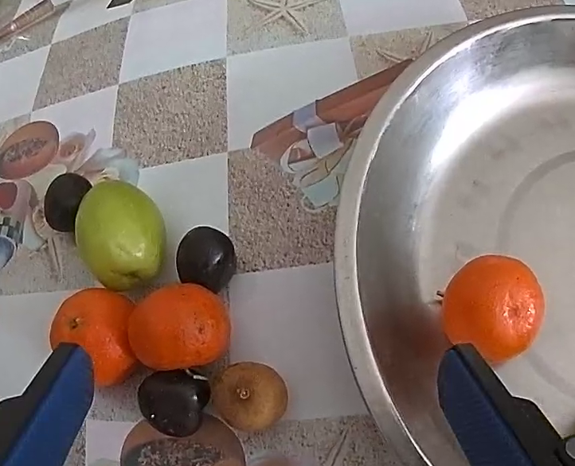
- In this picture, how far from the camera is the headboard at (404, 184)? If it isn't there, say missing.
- missing
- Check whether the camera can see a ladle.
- No
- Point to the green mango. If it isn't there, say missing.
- (118, 234)
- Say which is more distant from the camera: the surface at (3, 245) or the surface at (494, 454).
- The surface at (3, 245)
